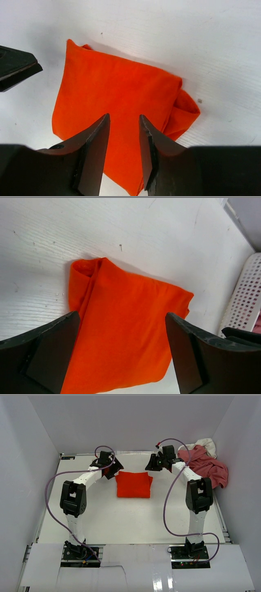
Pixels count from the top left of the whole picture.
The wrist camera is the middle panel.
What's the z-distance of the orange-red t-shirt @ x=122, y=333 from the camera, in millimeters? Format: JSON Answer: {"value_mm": 236}
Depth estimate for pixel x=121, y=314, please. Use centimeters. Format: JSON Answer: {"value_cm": 22.6}
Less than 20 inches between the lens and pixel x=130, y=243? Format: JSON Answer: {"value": true}
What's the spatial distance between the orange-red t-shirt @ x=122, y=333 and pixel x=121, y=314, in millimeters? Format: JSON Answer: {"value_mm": 30}
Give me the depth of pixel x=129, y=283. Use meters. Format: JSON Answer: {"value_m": 0.216}
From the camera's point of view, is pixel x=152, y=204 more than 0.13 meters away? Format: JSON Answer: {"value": true}
